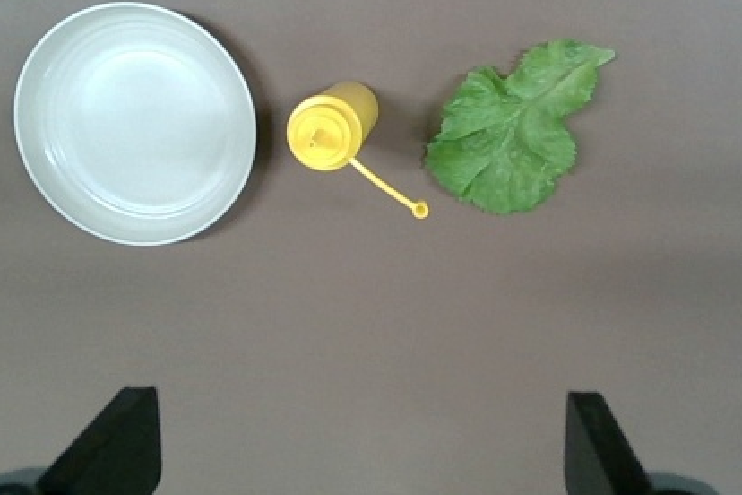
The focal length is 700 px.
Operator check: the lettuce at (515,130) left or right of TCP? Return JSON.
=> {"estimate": "right"}
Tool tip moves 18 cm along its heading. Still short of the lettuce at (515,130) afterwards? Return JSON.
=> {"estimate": true}
